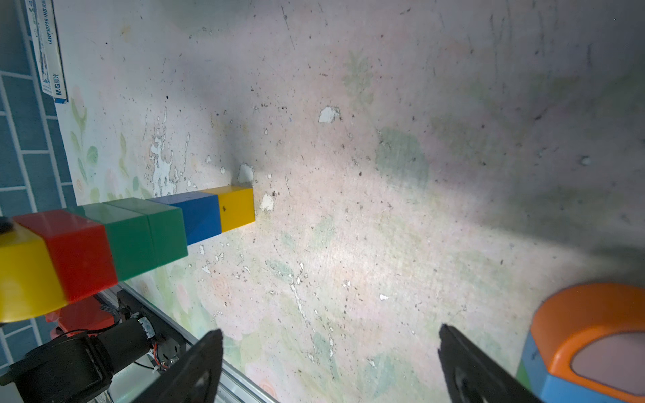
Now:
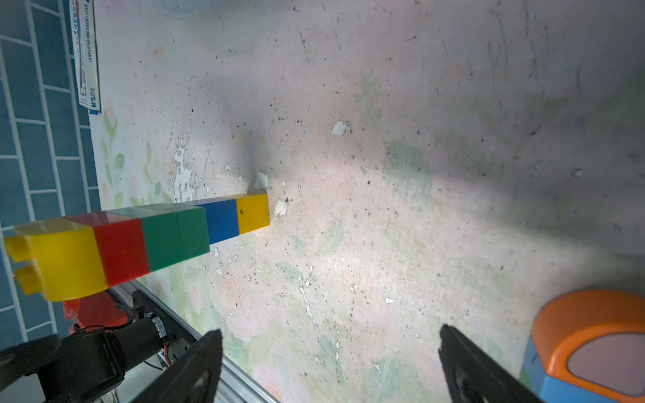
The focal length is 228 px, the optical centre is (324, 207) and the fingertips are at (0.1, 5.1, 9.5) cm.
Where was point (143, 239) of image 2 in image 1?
[109, 248]
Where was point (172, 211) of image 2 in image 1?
[144, 214]
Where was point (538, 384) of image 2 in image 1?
[538, 382]
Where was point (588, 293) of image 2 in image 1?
[592, 287]
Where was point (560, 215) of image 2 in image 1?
[564, 205]
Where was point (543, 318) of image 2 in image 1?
[544, 314]
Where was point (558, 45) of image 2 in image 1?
[568, 17]
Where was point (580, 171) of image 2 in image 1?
[588, 159]
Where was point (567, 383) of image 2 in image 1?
[570, 382]
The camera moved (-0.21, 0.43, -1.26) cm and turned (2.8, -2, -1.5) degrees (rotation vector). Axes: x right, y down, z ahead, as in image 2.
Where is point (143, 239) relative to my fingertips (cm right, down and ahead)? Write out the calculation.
Same point in image 1: (109, 248)
Lens distortion: small
Corrected for the turn = (109, 248) rotated by (-2.8, 2, 1.5) degrees = (121, 253)
Parallax in x = 121 - 143 = -22 px
Pixels from centre = 121 - 324 = -203 px
Depth = (focal length * move right - pixels from centre * move ahead) / parallax = (228 * (-0.21) - (-203) * (-1.26)) / (-22) = (-47.88 - 255.78) / (-22) = -303.66 / (-22) = 13.8 cm
Right of the camera = (x - centre x) * depth / focal length = (143 - 324) * 13.8 / 228 = -11.0 cm
Down from the camera = (y - centre y) * depth / focal length = (239 - 207) * 13.8 / 228 = 1.9 cm
From the fingertips = (right, down, depth) - fingertips = (-11.0, 1.9, 13.8) - (0.1, 5.1, 9.5) = (-11.1, -3.2, 4.3) cm
Would the fingertips close on that exact spot? no
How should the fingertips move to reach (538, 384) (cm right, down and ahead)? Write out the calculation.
Same point in image 1: (538, 382)
Lens distortion: small
Corrected for the turn = (538, 382) rotated by (-2.8, 2, 1.5) degrees = (558, 413)
Parallax in y = 413 - 384 = 29 px
Pixels from centre = 413 - 207 = 206 px
Depth = (focal length * move down - pixels from centre * move ahead) / parallax = (228 * 0.43 - 206 * (-1.26)) / 29 = (98.04 - (-259.56)) / 29 = 357.6 / 29 = 12.3 cm
Right of the camera ≈ 11.5 cm
Down from the camera ≈ 8.9 cm
From the fingertips = (right, down, depth) - fingertips = (11.5, 8.9, 12.3) - (0.1, 5.1, 9.5) = (11.4, 3.8, 2.8) cm
Would the fingertips close on that exact spot? no
